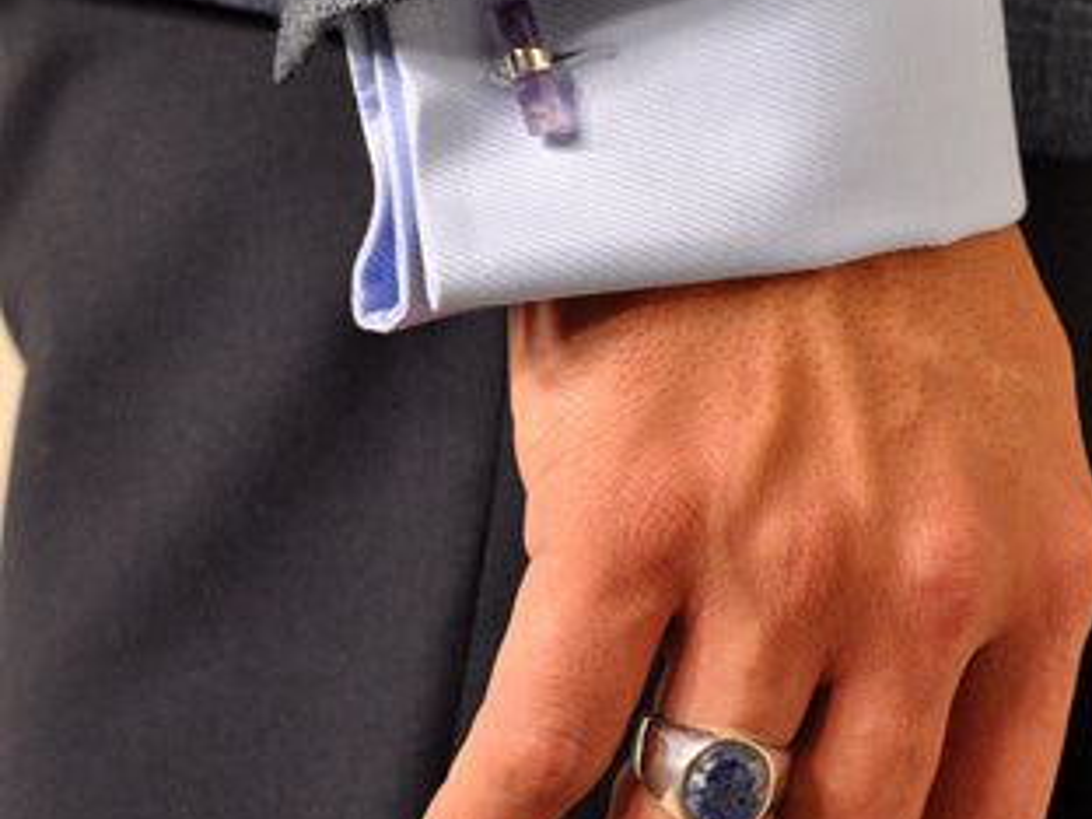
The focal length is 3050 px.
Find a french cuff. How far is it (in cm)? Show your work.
Position in the image: (694, 117)
Endpoints: (379, 187), (1002, 54)
Size in the image = √((1002 - 379)² + (187 - 54)²) = 637 px
Real size ≈ 9.6 cm
Distance from the camera = focal length · real size / size in the image = 3050 · 9.6 / 637 = 46.0 cm
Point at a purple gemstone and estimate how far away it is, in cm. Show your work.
Position in the image: (537, 82)
Endpoints: (505, 1), (561, 138)
Size in the image = √((561 - 505)² + (138 - 1)²) = 148 px
Real size ≈ 2.2 cm
Distance from the camera = focal length · real size / size in the image = 3050 · 2.2 / 148 = 45.3 cm
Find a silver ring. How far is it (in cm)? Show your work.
Position in the image: (708, 775)
Endpoints: (635, 750), (775, 799)
Size in the image = √((775 - 635)² + (799 - 750)²) = 148 px
Real size ≈ 2.2 cm
Distance from the camera = focal length · real size / size in the image = 3050 · 2.2 / 148 = 45.3 cm
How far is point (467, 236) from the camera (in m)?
0.456
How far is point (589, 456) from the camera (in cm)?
44.9
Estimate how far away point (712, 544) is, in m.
0.446
